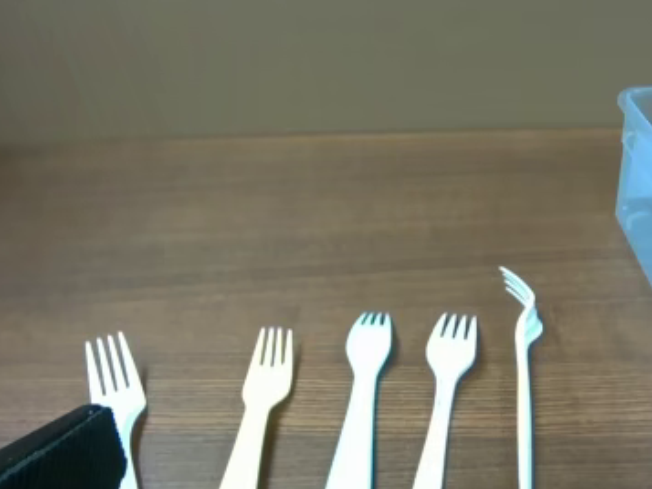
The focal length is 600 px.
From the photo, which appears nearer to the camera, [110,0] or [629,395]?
[629,395]

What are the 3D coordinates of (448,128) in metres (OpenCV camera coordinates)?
(0.129, -0.122, 0.611)

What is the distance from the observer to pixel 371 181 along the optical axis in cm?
53.3

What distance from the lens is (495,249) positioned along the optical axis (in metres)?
0.426

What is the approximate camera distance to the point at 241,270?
43.8 cm

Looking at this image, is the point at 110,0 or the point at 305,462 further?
the point at 110,0

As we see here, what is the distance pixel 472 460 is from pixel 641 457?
3.23 inches

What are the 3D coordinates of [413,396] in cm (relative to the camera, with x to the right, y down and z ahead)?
(4.8, 8.3, 32.1)

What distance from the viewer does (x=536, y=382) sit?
12.50 inches

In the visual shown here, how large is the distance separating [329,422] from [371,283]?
117mm

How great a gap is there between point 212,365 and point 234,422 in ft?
0.155

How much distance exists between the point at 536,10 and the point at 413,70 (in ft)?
0.425

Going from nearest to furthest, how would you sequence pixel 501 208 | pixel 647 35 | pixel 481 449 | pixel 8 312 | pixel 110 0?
pixel 481 449 → pixel 8 312 → pixel 501 208 → pixel 647 35 → pixel 110 0

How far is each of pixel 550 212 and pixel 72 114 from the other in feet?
1.651

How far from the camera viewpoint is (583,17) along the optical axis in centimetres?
52.6

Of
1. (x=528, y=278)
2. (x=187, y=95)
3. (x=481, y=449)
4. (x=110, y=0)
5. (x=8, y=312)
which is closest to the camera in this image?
(x=481, y=449)

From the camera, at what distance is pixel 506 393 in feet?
1.031

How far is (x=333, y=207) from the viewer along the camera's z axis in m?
0.502

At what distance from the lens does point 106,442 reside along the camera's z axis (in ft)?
0.323

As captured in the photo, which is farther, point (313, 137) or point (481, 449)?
point (313, 137)

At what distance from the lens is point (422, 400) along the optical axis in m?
0.318

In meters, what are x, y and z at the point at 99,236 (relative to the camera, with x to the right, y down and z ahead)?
(-0.179, -0.007, 0.502)

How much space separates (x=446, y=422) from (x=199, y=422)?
12.9cm
